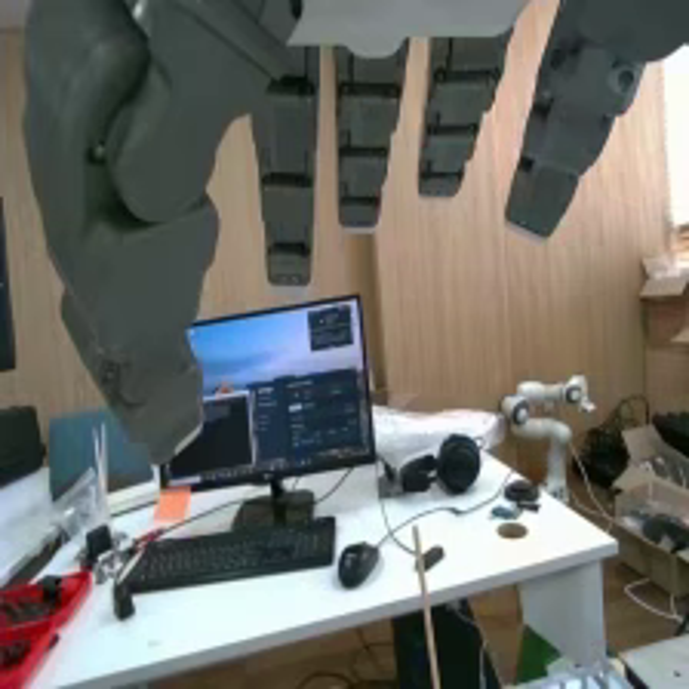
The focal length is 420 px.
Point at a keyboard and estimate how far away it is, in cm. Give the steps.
Pixel: (244, 555)
Edge pixels: (135, 568), (333, 541)
Size in the image = sqrt((333 - 135)**2 + (568 - 541)**2) = 200 px
Real size ~ 41.7 cm
Depth = focal length * real size / size in the image = 420 * 41.7 / 200 = 87.6 cm
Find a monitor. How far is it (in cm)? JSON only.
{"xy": [284, 392], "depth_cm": 103.5}
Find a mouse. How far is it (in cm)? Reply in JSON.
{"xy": [358, 561], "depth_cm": 75.6}
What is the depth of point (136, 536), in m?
1.05
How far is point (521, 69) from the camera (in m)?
2.63
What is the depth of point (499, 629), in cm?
153.0
